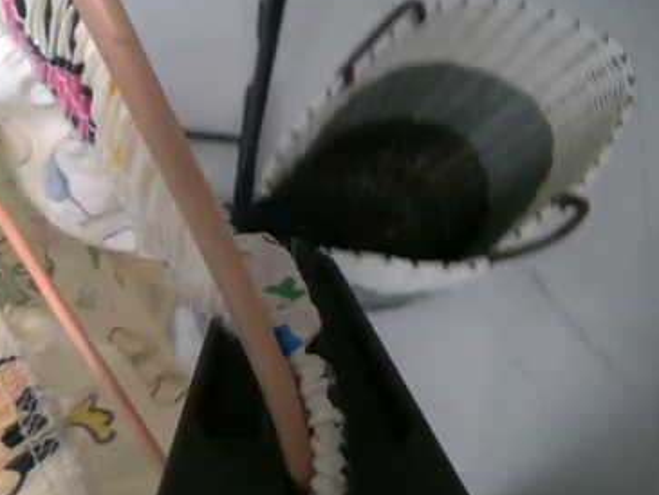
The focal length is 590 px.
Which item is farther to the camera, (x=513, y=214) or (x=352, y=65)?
(x=513, y=214)

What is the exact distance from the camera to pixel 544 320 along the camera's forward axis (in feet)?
3.956

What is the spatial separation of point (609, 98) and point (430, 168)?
35.2 centimetres

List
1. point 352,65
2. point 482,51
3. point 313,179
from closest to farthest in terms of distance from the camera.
1. point 352,65
2. point 482,51
3. point 313,179

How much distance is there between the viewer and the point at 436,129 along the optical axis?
1.095 meters

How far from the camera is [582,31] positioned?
33.51 inches

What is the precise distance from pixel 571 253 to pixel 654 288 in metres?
0.174

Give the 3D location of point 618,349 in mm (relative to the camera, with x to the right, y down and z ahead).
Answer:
(544, 198, 1221)

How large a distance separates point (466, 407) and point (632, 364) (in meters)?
0.341

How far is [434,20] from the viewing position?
2.660 ft

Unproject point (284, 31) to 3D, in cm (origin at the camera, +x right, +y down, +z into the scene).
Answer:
(-9.9, -45.1, 125.6)

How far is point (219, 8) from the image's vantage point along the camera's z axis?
4.069ft

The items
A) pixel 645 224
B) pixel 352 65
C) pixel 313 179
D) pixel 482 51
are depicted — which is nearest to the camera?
pixel 352 65

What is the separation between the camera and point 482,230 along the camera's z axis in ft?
3.418

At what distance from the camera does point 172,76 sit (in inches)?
46.56

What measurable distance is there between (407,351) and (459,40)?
549 mm

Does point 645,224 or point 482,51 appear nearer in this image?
point 482,51

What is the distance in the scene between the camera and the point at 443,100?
102.4cm

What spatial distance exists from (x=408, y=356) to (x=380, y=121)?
433 mm

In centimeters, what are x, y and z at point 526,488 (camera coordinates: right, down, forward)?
(35.1, 43.9, 111.4)

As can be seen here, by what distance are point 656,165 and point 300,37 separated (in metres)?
0.784

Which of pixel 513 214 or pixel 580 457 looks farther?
pixel 580 457

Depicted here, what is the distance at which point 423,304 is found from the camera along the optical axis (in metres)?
1.168
